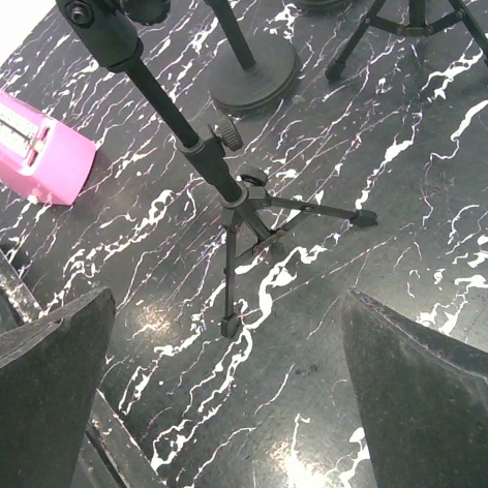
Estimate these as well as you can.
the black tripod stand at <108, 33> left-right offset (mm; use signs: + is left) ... 50
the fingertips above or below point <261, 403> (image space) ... above
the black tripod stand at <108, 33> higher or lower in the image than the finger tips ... higher
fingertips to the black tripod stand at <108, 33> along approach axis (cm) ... 9.5
